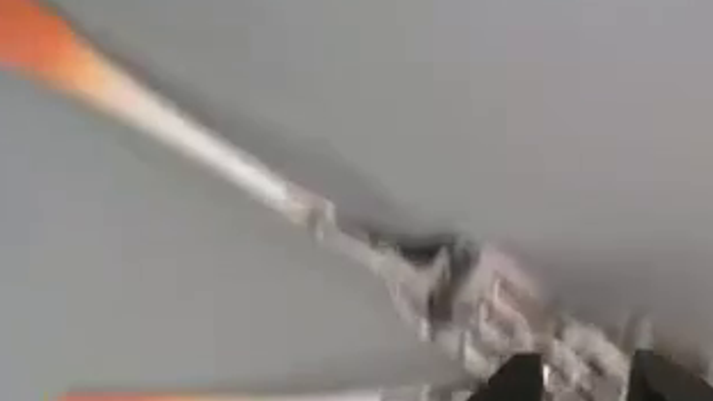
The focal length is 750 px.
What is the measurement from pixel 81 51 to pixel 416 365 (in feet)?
0.38

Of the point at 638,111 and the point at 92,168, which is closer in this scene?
the point at 638,111

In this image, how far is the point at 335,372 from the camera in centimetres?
19.0

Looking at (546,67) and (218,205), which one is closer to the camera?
(546,67)

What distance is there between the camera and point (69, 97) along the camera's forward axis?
0.689 ft

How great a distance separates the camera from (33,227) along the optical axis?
21.6 centimetres

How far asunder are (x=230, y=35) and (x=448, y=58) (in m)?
0.06

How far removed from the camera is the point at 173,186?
20.2 centimetres

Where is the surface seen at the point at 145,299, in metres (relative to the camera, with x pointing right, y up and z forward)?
(-0.053, -0.026, 0.206)

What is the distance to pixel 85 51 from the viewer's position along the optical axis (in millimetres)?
206

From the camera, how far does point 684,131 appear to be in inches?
6.19

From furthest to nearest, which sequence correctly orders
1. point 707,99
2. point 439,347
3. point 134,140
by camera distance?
point 134,140
point 439,347
point 707,99

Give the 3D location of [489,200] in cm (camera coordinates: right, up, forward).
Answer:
(3.2, 0.0, 17.4)

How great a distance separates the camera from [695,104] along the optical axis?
6.15 inches

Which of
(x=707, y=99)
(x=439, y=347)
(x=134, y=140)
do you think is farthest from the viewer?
(x=134, y=140)

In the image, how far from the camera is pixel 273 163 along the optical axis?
0.19 m

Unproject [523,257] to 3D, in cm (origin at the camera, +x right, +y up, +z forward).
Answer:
(4.0, -1.3, 17.1)

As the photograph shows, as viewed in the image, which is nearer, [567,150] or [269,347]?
[567,150]

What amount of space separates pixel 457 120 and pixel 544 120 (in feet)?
0.07

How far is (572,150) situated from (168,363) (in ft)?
0.39

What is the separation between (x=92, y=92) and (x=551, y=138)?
0.383 feet

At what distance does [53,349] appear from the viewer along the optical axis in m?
0.22

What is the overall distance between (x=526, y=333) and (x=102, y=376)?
0.381 feet
